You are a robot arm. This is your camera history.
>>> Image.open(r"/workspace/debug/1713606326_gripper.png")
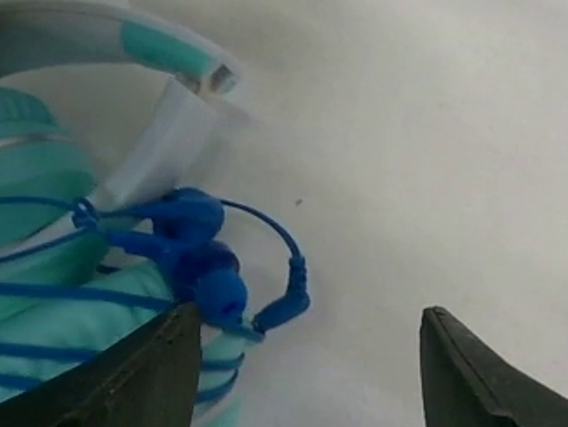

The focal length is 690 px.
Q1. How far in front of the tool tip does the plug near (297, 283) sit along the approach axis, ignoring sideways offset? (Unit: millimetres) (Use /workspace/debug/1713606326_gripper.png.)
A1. 51 millimetres.

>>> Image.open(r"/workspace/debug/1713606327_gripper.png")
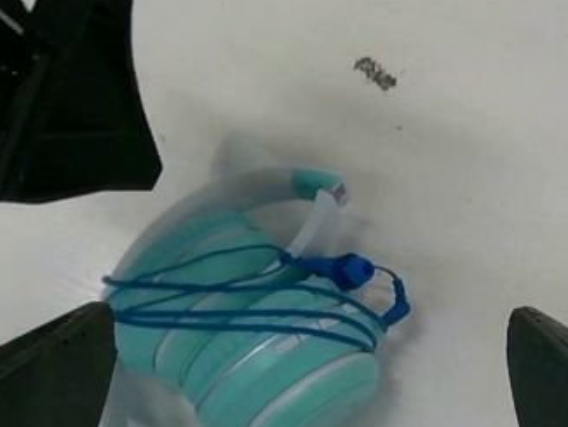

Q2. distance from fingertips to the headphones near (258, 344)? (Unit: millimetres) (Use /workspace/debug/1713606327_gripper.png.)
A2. I'd put it at 130 millimetres.

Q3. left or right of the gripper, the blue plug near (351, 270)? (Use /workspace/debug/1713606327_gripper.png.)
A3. Right, judging by the image.

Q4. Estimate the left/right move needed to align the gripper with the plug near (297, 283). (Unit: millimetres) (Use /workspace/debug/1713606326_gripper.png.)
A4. For the plug near (297, 283): 7 millimetres to the left.

